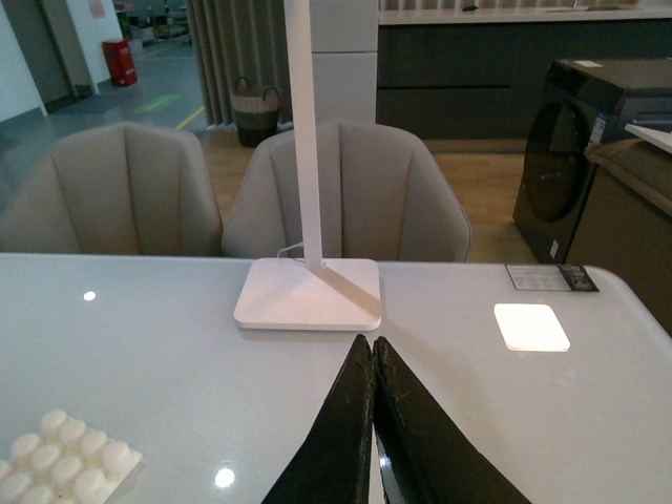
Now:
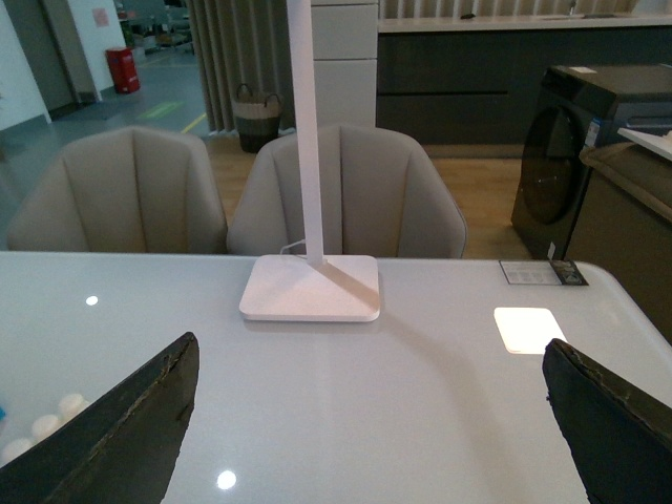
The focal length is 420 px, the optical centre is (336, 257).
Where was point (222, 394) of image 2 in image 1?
[215, 408]
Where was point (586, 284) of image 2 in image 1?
[596, 289]
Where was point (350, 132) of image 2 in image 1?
[349, 129]
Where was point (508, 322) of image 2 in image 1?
[514, 330]
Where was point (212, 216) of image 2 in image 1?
[207, 216]
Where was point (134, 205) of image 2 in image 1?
[127, 204]
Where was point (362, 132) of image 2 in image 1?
[362, 129]
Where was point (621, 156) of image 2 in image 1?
[627, 153]
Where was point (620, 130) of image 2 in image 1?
[626, 126]
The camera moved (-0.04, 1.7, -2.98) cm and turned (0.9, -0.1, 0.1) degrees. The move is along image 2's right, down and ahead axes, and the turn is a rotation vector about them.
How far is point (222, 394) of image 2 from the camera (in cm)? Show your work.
Same point in image 1: (215, 408)
Lens distortion: small
Corrected for the turn = (215, 408) rotated by (-0.9, 0.1, -0.1) degrees = (215, 416)
Parallax in y = 416 - 394 = 22 px
Pixels from centre = 416 - 257 = 159 px
Depth = (focal length · move down - pixels from centre · move ahead) / parallax = (420 · 1.7 - 159 · (-2.98)) / 22 = (714 - (-473.82)) / 22 = 1187.82 / 22 = 54.0 cm
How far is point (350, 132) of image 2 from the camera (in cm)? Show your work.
Same point in image 1: (349, 129)
Lens distortion: small
Corrected for the turn = (349, 129) rotated by (-0.9, 0.1, -0.1) degrees = (349, 136)
Parallax in y = 136 - 132 = 4 px, too small to triangulate
Estimated depth ≈ 92.4 cm
